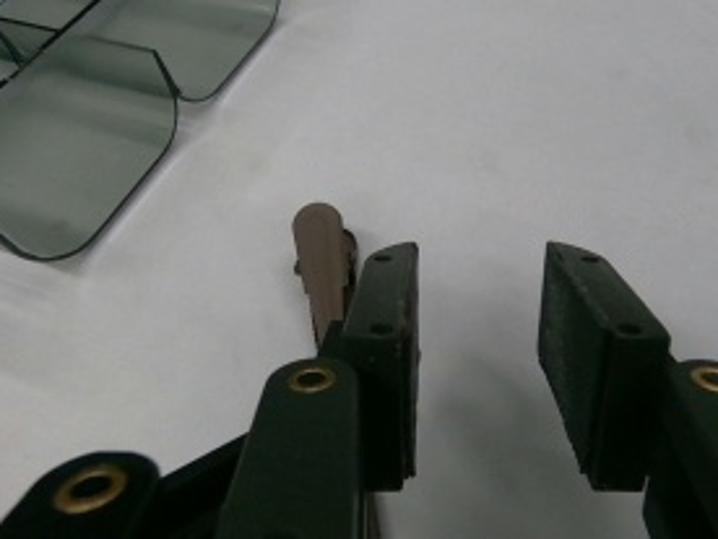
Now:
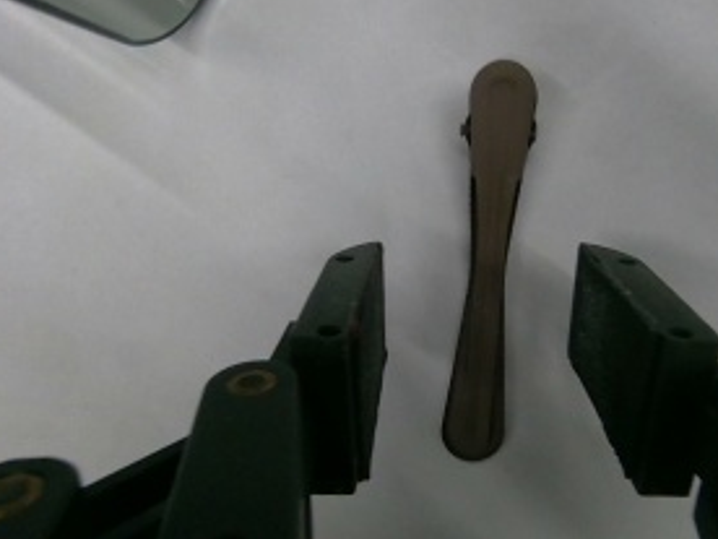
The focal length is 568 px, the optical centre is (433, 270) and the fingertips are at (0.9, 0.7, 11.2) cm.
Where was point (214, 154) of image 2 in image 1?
[83, 347]
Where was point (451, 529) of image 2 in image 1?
out of view
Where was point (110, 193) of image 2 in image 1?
out of view
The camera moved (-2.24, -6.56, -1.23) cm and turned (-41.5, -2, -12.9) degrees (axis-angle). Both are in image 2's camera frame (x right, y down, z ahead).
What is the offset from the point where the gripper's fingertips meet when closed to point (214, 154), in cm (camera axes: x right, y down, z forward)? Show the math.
In image 1: (83, 347)
Lens distortion: small
Corrected for the turn = (83, 347) rotated by (41.5, 2, 12.9) degrees = (70, -212)
Disparity in y = -212 − 154 = -366 px
Pixels from centre = -212 − 270 = -482 px
Depth = (focal length × move down − pixels from centre × move ahead) / disparity = (568 × (-6.56) − (-482) × (-1.23)) / (-366) = (-3726.08 − 592.86) / (-366) = -4318.94 / (-366) = 11.8 cm
Right of the camera = (x − centre x) × depth / focal length = (214 − 433) × 11.8 / 568 = -4.5 cm
Down from the camera = (y − centre y) × depth / focal length = (154 − 270) × 11.8 / 568 = -2.4 cm
From the fingertips = (right, down, depth) − fingertips = (-4.5, -2.4, 11.8) − (0.9, 0.7, 11.2) = (-5.4, -3.1, 0.6) cm
Between the fingers? no
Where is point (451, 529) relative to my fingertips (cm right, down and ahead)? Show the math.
In image 1: out of view, so can't triangulate
Depth ≈ 12.8 cm
Right of the camera = (x − centre x) × depth / focal length = (451 − 433) × 12.8 / 568 = 0.4 cm
Down from the camera = (y − centre y) × depth / focal length = (529 − 270) × 12.8 / 568 = 5.8 cm
From the fingertips = (right, down, depth) − fingertips = (0.4, 5.8, 12.8) − (0.9, 0.7, 11.2) = (-0.5, 5.1, 1.6) cm
Between the fingers? no
